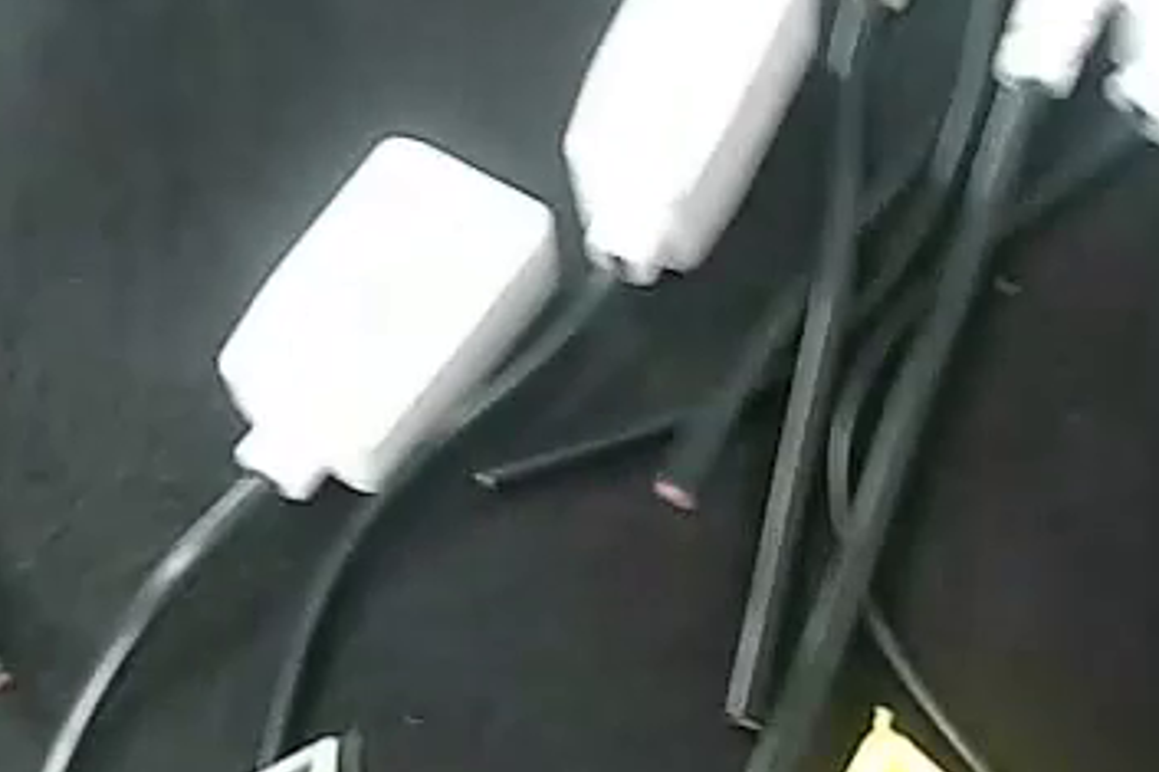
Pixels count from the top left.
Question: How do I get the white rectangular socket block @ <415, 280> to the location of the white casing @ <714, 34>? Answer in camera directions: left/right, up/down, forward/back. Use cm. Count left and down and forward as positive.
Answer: [-4.1, -3.4, 0.4]

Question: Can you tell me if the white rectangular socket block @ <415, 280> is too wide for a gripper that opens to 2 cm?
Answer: Yes

